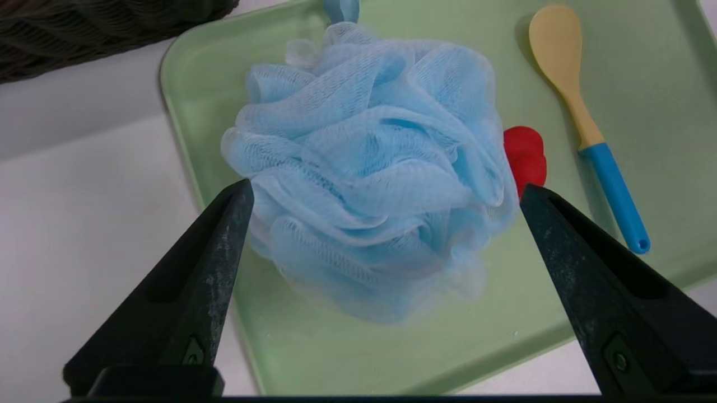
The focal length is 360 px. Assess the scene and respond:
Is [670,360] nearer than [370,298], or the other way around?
[670,360]

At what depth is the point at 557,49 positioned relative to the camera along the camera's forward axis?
10.12 inches

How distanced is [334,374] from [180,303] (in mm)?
171

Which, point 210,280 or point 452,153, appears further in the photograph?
point 452,153

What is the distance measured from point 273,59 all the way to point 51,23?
115 mm

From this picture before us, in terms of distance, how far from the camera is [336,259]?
143 mm

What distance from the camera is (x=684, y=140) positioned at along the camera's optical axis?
26.3 cm

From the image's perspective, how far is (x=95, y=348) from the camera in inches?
2.49

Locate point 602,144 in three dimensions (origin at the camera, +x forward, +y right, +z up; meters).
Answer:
(0.241, 0.165, 0.040)

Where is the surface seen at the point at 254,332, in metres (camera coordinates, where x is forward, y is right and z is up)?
(0.219, -0.063, -0.078)

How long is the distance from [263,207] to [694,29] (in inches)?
13.65

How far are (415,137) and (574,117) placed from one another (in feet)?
0.584

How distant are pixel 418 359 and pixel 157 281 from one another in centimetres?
18.7

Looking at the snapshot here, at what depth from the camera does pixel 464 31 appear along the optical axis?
257mm

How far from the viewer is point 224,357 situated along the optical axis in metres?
0.217

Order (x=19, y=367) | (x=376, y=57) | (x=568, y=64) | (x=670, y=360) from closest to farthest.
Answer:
(x=670, y=360) < (x=376, y=57) < (x=19, y=367) < (x=568, y=64)

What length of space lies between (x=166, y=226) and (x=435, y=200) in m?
0.172

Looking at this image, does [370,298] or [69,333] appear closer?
[370,298]

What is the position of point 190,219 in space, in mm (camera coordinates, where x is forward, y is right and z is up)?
(224, -105, -10)

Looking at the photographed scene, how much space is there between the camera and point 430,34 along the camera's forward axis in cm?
25.4

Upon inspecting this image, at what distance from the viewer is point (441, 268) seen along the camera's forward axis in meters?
0.142

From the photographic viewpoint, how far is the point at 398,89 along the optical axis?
134 millimetres

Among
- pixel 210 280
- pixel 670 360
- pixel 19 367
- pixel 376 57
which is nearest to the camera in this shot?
pixel 670 360
